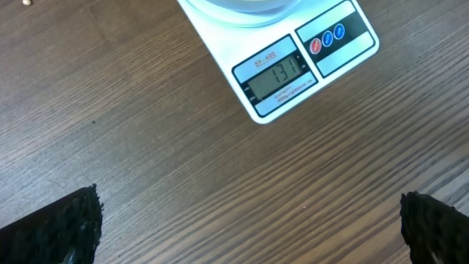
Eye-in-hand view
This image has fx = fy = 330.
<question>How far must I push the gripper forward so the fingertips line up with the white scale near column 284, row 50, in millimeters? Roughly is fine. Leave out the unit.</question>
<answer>229</answer>
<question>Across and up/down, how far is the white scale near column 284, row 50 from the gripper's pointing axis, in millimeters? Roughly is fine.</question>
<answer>right by 24 and down by 30</answer>
